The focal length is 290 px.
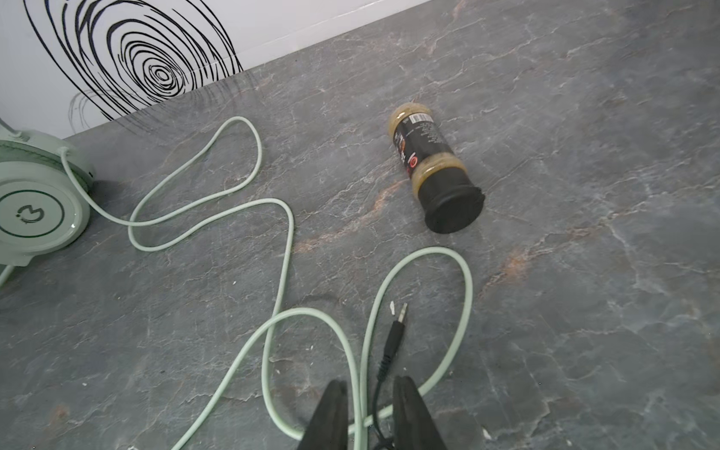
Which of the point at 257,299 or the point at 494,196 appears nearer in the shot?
the point at 494,196

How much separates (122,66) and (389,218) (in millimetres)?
571

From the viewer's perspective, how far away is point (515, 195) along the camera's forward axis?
20.6 centimetres

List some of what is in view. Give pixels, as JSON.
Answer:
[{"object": "black cable", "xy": [387, 354]}]

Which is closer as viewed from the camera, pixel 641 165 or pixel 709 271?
pixel 709 271

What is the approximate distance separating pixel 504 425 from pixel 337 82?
35.1 cm

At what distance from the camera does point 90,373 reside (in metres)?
0.256

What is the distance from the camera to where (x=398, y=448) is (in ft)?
0.253

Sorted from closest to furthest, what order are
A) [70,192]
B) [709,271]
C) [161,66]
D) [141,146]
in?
[709,271], [70,192], [141,146], [161,66]

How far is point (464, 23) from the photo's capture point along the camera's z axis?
0.331 meters

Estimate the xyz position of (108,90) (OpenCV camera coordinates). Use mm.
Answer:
(-460, -231, 542)

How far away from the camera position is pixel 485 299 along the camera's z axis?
0.179 metres

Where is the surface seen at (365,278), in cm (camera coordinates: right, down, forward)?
(0.4, 3.7, 21.4)

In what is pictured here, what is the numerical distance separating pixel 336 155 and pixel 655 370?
265mm

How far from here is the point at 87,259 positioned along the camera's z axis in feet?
1.122

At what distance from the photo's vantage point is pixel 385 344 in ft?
0.608

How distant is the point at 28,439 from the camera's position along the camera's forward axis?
243 mm

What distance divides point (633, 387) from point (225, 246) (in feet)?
0.999
